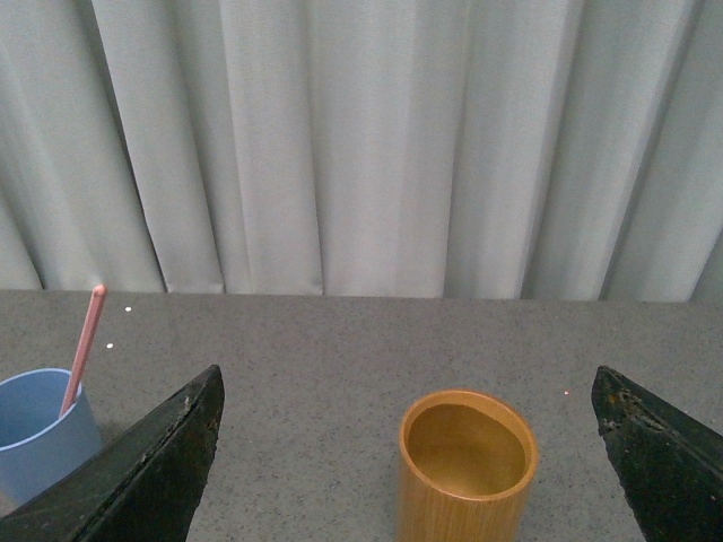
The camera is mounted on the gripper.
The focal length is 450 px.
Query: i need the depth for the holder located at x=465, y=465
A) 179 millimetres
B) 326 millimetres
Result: B
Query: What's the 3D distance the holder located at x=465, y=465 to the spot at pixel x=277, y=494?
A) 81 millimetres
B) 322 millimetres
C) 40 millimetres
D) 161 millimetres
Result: D
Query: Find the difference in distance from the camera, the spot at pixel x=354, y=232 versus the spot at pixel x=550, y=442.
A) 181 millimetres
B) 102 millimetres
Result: A
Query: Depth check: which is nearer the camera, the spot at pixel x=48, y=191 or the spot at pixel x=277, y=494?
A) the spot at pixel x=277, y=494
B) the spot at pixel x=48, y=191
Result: A
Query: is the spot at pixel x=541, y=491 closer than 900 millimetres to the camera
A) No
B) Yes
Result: B
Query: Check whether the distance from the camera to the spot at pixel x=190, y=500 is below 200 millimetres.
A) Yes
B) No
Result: A
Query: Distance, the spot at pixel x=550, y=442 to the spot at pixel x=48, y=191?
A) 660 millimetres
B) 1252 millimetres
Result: A
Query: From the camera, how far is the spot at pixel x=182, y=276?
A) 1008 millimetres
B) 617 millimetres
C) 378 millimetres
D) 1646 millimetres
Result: B
